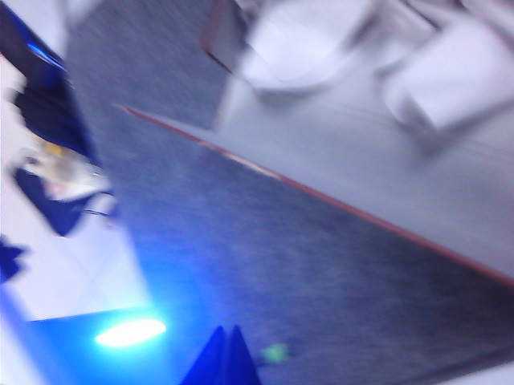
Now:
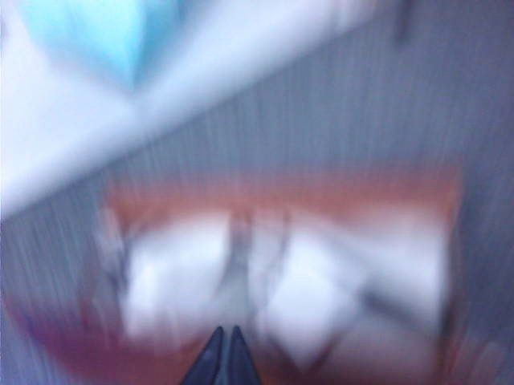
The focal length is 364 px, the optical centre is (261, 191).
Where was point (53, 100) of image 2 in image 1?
out of view
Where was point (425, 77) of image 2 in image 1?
out of view
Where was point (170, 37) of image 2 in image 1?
out of view
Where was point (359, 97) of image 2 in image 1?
out of view
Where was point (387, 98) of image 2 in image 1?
out of view
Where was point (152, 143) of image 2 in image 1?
out of view
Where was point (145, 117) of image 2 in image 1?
out of view
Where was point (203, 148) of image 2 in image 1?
out of view
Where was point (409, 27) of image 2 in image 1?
out of view
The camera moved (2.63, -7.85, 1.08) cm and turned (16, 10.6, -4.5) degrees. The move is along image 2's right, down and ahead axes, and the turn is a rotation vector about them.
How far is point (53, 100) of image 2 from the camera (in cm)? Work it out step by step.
In image 1: out of view, so can't triangulate
Depth ≈ 28.4 cm
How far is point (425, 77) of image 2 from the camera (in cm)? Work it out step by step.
In image 1: out of view, so can't triangulate
Depth ≈ 18.7 cm
